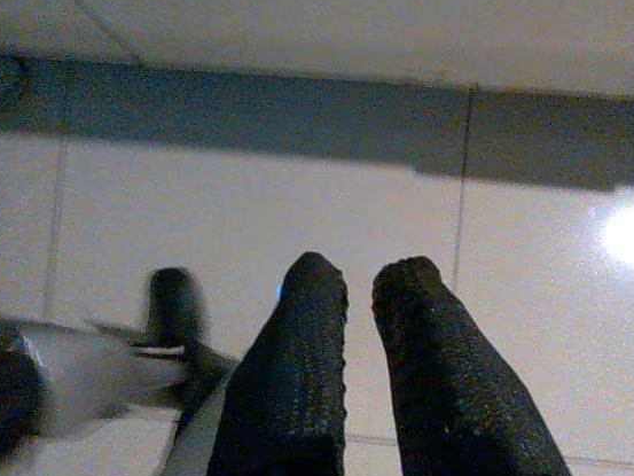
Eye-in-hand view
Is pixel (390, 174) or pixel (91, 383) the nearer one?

pixel (91, 383)

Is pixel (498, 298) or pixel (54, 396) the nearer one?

pixel (54, 396)

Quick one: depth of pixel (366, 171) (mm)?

652

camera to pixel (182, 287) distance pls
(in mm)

581

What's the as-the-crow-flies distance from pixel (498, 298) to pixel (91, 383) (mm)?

510

